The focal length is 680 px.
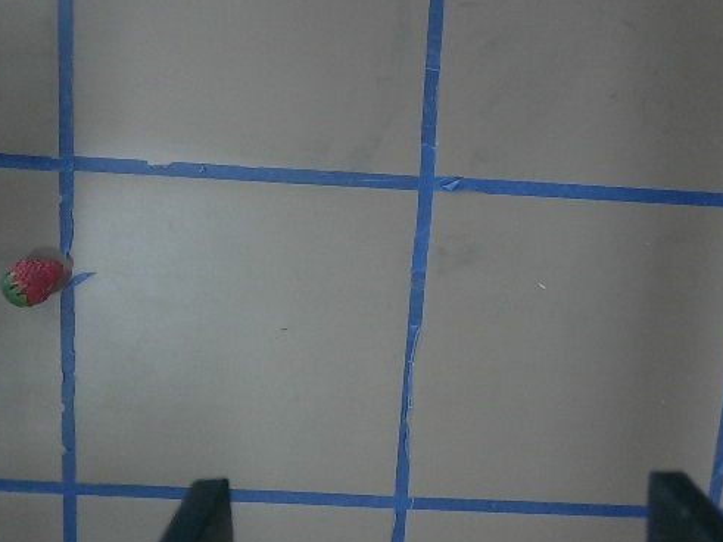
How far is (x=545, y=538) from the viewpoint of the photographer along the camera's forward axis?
20.32 inches

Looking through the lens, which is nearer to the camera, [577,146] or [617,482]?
[577,146]

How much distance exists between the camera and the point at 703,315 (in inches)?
19.05

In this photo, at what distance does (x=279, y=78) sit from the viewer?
0.454 metres

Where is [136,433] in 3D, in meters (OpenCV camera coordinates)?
(-0.161, 0.116, 0.500)

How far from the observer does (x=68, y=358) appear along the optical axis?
1.602 ft

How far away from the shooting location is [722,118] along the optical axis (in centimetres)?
45.7

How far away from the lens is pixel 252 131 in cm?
46.0

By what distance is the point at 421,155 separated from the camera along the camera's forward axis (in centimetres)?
46.3

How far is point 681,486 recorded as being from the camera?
0.135 metres

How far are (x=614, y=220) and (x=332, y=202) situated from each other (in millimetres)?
197

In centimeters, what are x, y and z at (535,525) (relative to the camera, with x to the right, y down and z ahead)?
(13.0, 19.0, 51.4)

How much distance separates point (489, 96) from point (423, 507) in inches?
11.84

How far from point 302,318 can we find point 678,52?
0.315 meters

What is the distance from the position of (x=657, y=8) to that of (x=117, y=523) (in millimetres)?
524

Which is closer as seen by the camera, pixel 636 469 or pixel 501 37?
pixel 501 37

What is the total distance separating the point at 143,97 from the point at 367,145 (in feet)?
0.499

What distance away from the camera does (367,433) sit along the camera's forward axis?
0.501m

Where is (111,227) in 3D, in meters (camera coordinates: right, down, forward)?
(-0.171, -0.030, 0.472)

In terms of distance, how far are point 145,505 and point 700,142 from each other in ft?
1.549

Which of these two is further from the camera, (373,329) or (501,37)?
(373,329)
